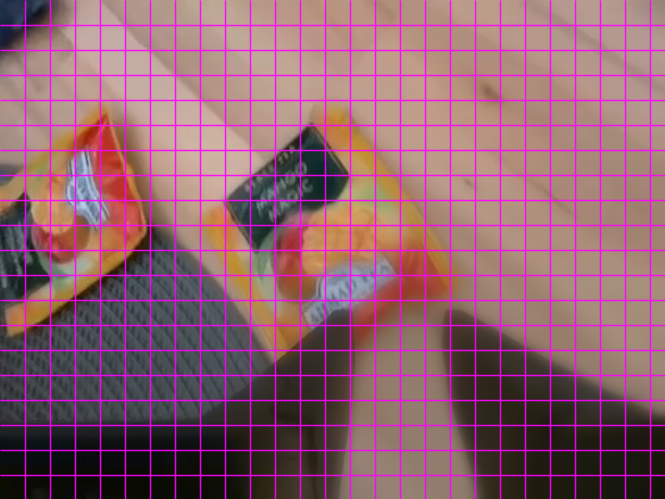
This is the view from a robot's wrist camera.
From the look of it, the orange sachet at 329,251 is 14.5 cm from the camera.
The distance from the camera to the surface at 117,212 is 17.0 cm.
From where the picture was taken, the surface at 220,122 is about 17.2 cm away.
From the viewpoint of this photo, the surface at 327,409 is 6.5 cm away.
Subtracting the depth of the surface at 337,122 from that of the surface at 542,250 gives -2.6 cm.
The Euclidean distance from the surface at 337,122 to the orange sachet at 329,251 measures 4.5 cm.
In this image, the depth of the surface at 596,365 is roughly 11.9 cm.
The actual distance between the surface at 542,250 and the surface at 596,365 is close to 3.5 cm.
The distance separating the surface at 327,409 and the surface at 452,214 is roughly 8.9 cm.
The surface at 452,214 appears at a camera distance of 13.8 cm.
